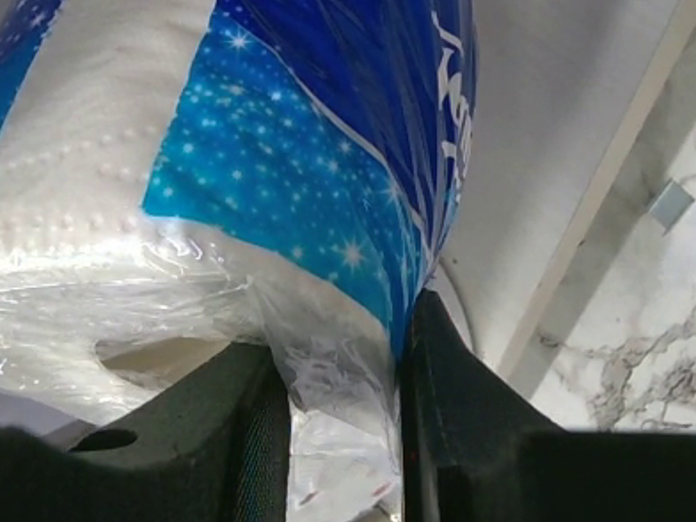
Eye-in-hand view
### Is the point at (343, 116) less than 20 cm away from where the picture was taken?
yes

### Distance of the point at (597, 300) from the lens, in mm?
around 331 mm

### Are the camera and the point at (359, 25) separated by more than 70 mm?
yes

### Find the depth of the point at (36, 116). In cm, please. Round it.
around 10 cm

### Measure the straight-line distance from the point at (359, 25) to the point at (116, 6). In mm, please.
around 36 mm

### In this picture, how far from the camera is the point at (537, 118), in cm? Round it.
around 23 cm

